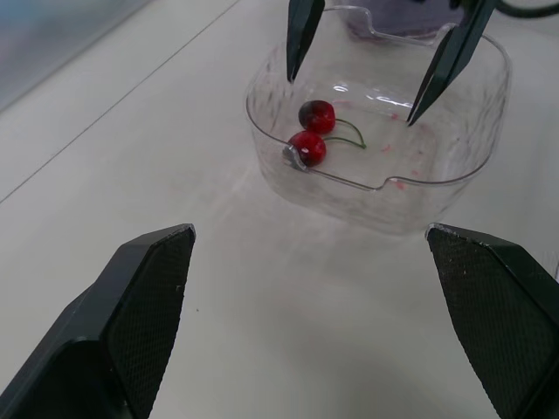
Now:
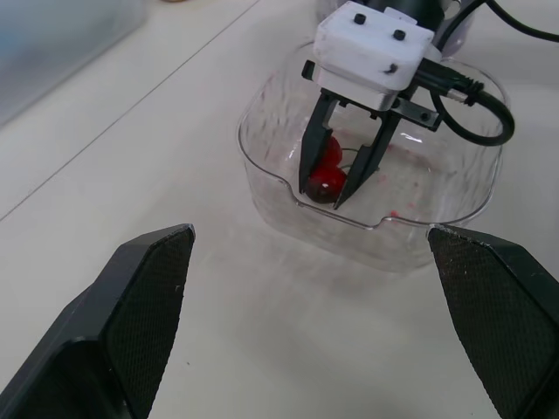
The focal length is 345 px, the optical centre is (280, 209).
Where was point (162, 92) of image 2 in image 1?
[169, 66]
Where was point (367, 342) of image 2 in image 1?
[370, 297]
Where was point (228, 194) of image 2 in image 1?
[236, 162]
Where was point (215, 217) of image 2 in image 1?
[224, 184]
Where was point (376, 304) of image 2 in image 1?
[379, 263]
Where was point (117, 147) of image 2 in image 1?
[128, 120]
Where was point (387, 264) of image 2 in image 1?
[390, 226]
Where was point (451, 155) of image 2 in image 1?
[454, 123]
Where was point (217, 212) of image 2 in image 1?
[226, 179]
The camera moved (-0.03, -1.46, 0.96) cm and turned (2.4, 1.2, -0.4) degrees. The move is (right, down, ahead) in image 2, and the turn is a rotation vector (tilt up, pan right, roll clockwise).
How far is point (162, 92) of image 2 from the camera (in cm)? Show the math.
Same point in image 1: (169, 66)
Lens distortion: small
Corrected for the turn = (169, 66) rotated by (-2.4, -1.2, 0.4) degrees = (164, 81)
Parallax in y = 81 - 92 = -11 px
Pixels from centre = 81 - 209 = -128 px
Depth = (focal length * move down - pixels from centre * move ahead) / parallax = (345 * (-1.46) - (-128) * 0.96) / (-11) = (-503.7 - (-122.88)) / (-11) = -380.82 / (-11) = 34.6 cm
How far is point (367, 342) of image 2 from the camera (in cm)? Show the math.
Same point in image 1: (370, 297)
Lens distortion: small
Corrected for the turn = (370, 297) rotated by (-2.4, -1.2, 0.4) degrees = (363, 313)
Parallax in y = 313 - 342 = -29 px
Pixels from centre = 313 - 209 = 104 px
Depth = (focal length * move down - pixels from centre * move ahead) / parallax = (345 * (-1.46) - 104 * 0.96) / (-29) = (-503.7 - 99.84) / (-29) = -603.54 / (-29) = 20.8 cm
